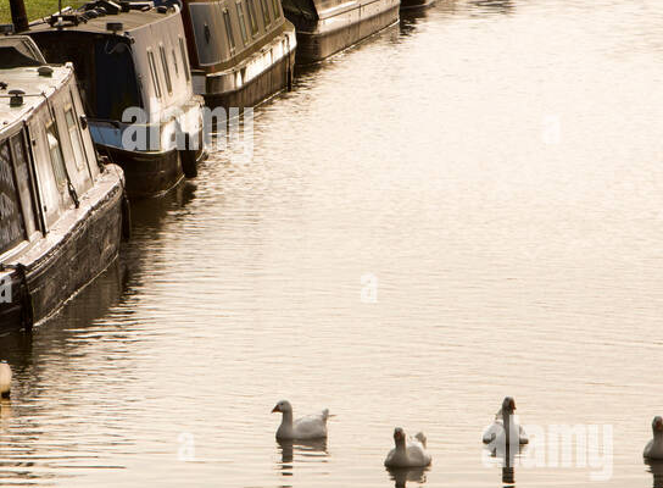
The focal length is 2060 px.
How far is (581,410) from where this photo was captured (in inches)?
810

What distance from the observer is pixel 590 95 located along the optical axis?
3827cm

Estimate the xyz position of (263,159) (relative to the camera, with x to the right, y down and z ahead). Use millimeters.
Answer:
(-1083, -1358, 33011)

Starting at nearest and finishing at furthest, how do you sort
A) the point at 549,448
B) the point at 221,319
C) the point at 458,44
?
the point at 549,448 < the point at 221,319 < the point at 458,44

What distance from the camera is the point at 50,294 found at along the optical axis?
22752mm

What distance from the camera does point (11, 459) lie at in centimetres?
1853

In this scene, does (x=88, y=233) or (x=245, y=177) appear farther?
(x=245, y=177)

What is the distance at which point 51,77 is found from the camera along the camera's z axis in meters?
24.9

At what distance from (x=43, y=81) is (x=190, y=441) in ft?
22.9

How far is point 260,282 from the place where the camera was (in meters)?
25.2

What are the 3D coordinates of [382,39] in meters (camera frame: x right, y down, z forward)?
(1.12, -4.53, 45.74)

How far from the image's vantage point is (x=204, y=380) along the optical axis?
2119 centimetres

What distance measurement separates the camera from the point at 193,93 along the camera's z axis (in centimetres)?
3265

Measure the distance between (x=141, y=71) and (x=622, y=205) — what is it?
7.14m

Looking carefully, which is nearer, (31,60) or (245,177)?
(31,60)

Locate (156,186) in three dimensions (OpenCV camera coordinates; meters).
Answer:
(-2.51, -0.83, 29.45)

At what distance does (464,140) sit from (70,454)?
55.0 ft

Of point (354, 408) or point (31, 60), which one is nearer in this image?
point (354, 408)

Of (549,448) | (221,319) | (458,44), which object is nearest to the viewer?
(549,448)

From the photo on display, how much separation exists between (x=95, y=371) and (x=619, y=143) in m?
15.0

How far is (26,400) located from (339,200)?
10.4 m

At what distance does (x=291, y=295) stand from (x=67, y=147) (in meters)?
3.29

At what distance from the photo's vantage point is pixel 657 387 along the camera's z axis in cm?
2136
